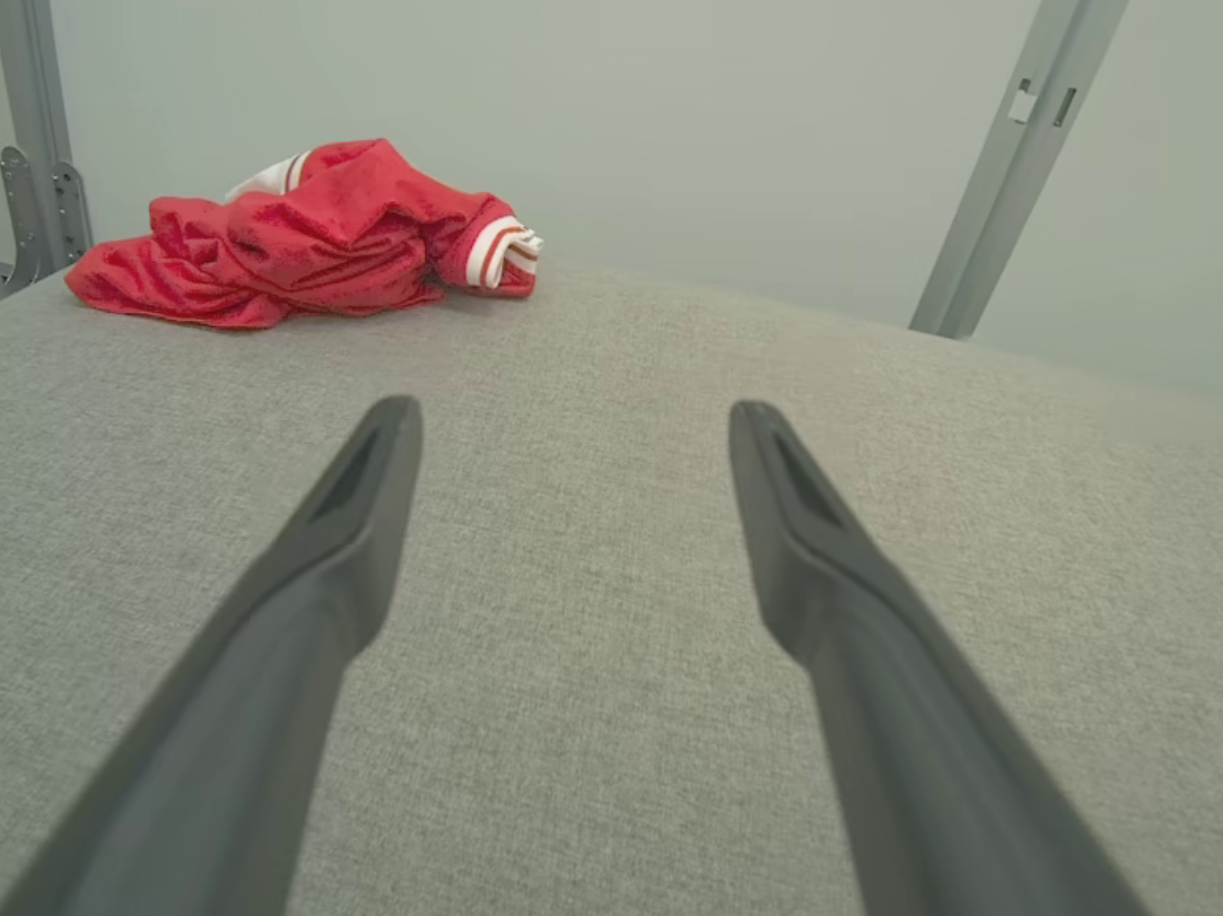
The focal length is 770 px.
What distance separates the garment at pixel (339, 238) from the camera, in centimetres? approximately 35.3 cm
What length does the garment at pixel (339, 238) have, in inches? approximately 8.8 in
